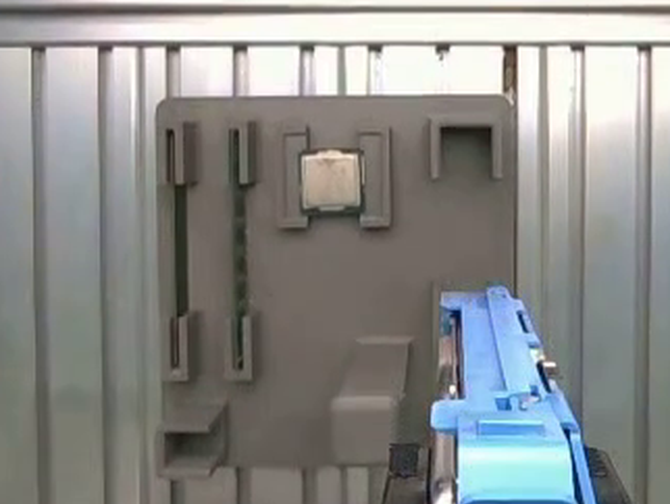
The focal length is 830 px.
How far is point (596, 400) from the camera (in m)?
0.49
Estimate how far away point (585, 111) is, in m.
0.48
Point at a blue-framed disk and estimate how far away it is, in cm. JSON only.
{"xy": [492, 367], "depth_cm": 17.7}
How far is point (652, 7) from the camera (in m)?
0.48
